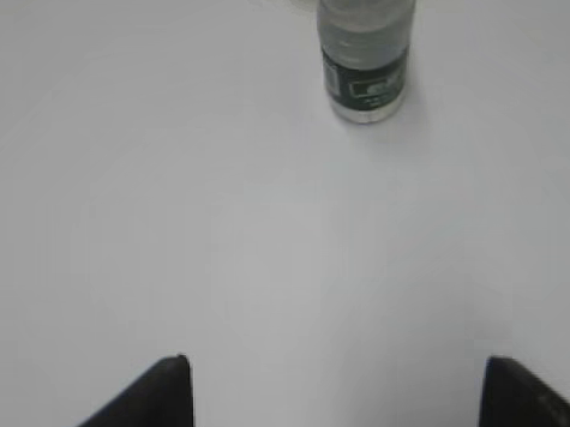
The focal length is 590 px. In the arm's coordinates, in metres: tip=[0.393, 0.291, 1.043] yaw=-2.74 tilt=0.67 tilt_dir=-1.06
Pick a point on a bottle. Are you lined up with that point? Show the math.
Bottle: pixel (364, 10)
Spot straight below the gripper: (360, 415)
Error right in the image ≈ 0.006 m
Error up in the image ≈ 0.215 m
Image right, in the arm's axes = (cos(yaw), sin(yaw)) = (cos(-2.74), sin(-2.74)) = (-0.920, -0.391)
Image up, in the arm's axes = (-sin(yaw), cos(yaw)) = (0.391, -0.920)
Move = error right × image right + error up × image up = 0.006 × (-0.920, -0.391) + 0.215 × (0.391, -0.920) = (0.079, -0.200) m
Target = tip + move = (0.393, 0.291) + (0.079, -0.200) = (0.472, 0.091) m
Distance to move = √(0.079² + (-0.200)²) = 0.215 m
Lined up (within 0.02 m)? 0.215 ≥ 0.02, so no
